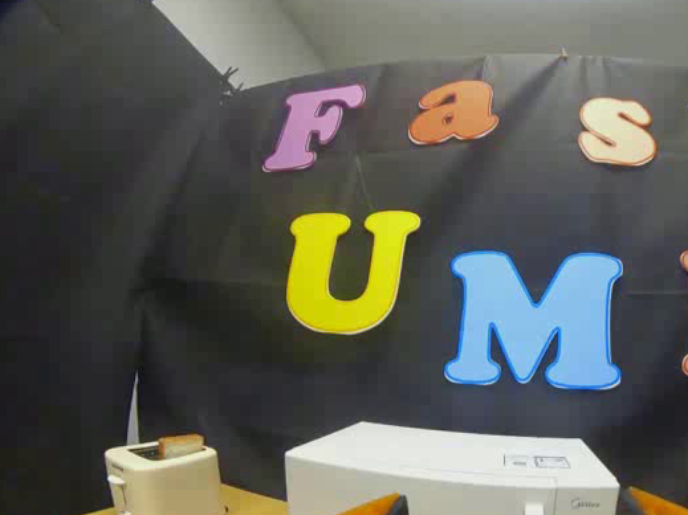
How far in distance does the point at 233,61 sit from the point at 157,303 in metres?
1.45

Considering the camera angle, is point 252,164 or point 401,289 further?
point 252,164

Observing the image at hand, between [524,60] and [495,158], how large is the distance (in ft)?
1.41

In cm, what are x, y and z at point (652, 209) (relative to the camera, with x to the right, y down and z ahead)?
(61.5, -14.0, 72.8)

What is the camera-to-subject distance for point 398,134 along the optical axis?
107.9 cm

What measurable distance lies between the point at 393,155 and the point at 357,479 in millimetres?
848

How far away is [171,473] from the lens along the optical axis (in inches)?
23.62

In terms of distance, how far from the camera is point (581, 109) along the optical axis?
2.967 ft

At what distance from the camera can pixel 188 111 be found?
1299 mm

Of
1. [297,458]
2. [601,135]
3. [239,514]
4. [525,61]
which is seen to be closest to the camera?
[297,458]

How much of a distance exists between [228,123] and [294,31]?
1431 millimetres

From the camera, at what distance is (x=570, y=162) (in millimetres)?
853

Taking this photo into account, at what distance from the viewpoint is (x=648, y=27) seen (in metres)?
1.49

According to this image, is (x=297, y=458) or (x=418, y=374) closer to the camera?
(x=297, y=458)

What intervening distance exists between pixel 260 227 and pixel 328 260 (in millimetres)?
236

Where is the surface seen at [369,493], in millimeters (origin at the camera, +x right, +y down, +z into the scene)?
(7, 295, 421)

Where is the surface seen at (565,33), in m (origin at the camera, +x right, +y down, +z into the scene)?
(0.960, -1.402, 1.781)

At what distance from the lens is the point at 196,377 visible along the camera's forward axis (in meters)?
1.02

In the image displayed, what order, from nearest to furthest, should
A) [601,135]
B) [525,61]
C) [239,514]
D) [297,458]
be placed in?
[297,458] < [239,514] < [601,135] < [525,61]

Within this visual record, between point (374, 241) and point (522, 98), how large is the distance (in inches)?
22.08

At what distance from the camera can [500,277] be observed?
81.3cm

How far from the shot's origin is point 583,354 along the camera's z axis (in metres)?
0.68

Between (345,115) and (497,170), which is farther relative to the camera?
(345,115)
